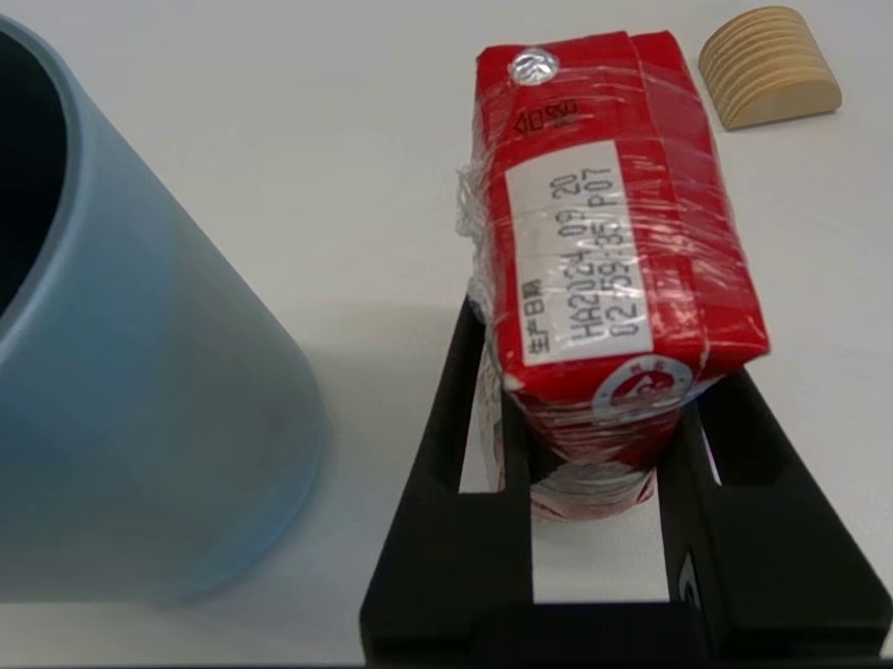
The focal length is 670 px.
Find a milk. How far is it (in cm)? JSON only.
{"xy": [612, 241], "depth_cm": 7.3}
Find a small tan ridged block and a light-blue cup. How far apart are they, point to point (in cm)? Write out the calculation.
Small tan ridged block: pixel (772, 69), depth ≈ 20.1 cm
Light-blue cup: pixel (69, 344), depth ≈ 7.3 cm
Offset across the image ≈ 14.5 cm
Depth offset = 20.1 - 7.3 = 12.8 cm
Distance = sqrt(offset across the image^2 + depth offset^2) = sqrt(14.5^2 + 12.8^2) = 19.3 cm
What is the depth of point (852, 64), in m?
0.224
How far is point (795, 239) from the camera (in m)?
0.193
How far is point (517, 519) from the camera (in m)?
0.072
